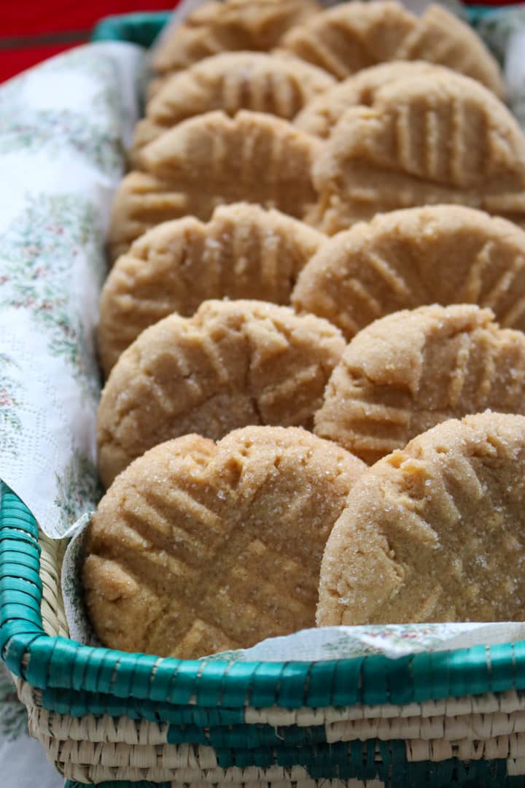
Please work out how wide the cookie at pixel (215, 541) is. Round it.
Roughly 7 cm.
